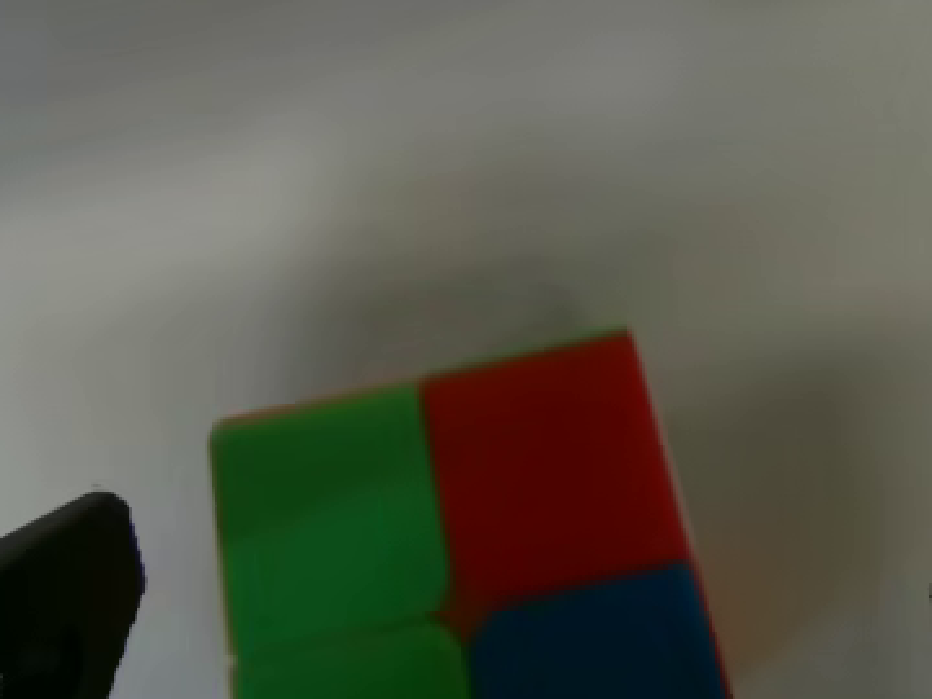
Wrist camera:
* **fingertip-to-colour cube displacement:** Left 0.011m; down 0.014m; forward 0.003m
